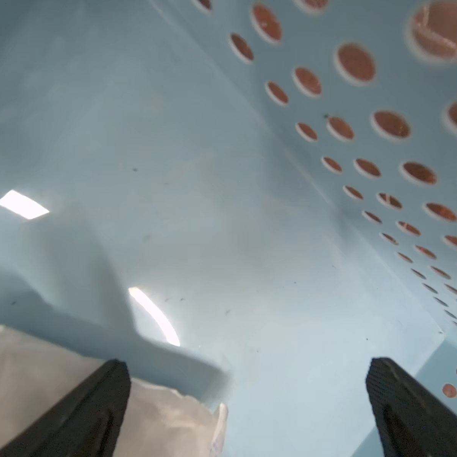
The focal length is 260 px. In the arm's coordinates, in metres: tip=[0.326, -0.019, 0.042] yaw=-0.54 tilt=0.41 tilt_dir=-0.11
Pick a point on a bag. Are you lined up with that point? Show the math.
Bag: at (1, 375)
Spot straight below the gripper: (225, 324)
Error right in the picture ≈ -0.082 m
Error up in the picture ≈ 0.004 m
Picture right, in the arm's axes = (cos(yaw), sin(yaw)) = (cos(-0.54), sin(-0.54)) = (0.858, -0.514)
Picture up, in the arm's axes = (-sin(yaw), cos(yaw)) = (0.514, 0.858)
Move = error right × picture right + error up × picture up = -0.082 × (0.858, -0.514) + 0.004 × (0.514, 0.858) = (-0.068, 0.046) m
Target = tip + move = (0.326, -0.019) + (-0.068, 0.046) = (0.258, 0.027) m
Distance to move = √((-0.068)² + 0.046²) = 0.082 m
Lined up (within 0.02 m)? 0.082 ≥ 0.02, so no
